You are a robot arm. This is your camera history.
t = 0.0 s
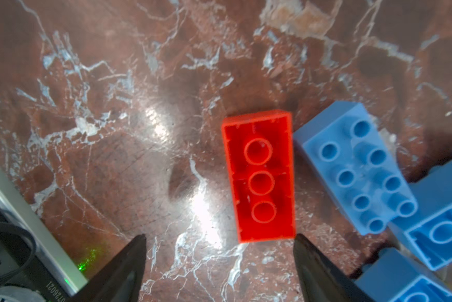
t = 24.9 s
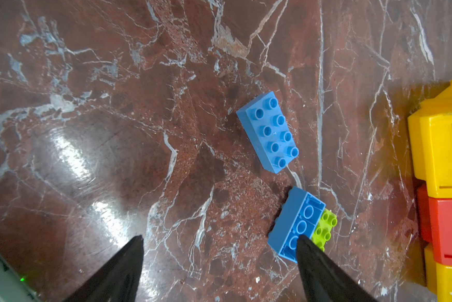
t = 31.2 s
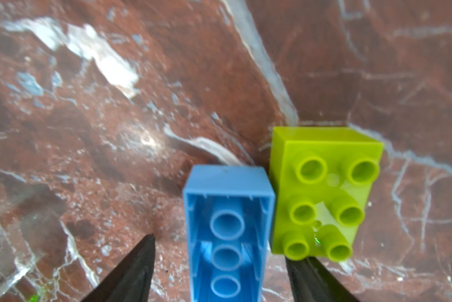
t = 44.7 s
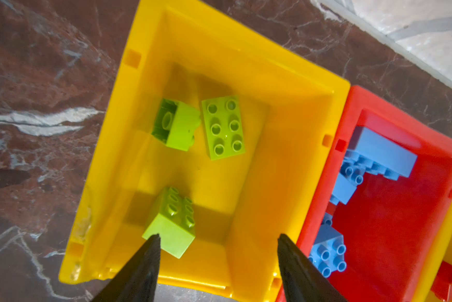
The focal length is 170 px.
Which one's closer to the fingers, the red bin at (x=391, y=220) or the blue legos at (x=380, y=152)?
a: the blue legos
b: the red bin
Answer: a
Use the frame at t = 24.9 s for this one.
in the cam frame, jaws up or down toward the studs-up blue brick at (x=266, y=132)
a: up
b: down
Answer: a
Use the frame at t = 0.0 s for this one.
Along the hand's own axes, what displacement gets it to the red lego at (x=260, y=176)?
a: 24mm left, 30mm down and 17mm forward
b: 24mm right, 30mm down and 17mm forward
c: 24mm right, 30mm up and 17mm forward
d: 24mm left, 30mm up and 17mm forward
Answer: c
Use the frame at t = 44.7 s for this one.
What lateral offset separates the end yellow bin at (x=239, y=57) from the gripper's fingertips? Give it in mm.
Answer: 13mm right
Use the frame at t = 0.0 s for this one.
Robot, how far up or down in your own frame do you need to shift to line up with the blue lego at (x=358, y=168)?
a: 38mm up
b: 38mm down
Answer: a
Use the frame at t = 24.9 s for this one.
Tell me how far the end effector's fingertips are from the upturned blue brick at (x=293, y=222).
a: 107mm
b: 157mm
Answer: a
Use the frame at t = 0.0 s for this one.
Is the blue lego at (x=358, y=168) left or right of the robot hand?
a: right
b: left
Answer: a
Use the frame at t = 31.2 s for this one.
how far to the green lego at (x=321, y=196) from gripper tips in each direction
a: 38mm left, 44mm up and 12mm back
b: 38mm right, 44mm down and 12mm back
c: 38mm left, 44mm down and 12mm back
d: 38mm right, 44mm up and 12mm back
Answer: d
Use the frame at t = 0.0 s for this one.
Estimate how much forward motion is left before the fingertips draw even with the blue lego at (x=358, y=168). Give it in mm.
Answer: 12mm
